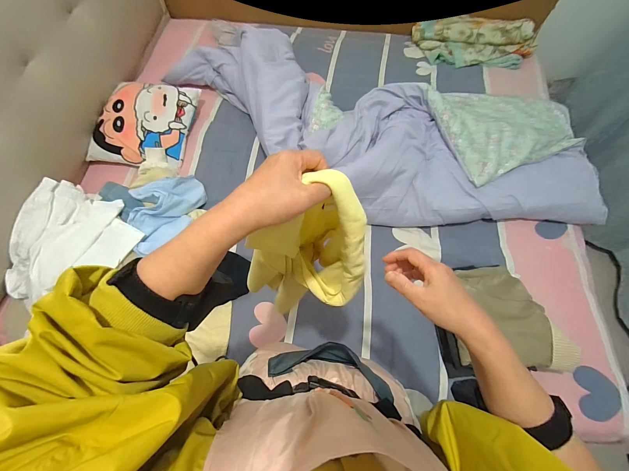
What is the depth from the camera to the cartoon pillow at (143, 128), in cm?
115.0
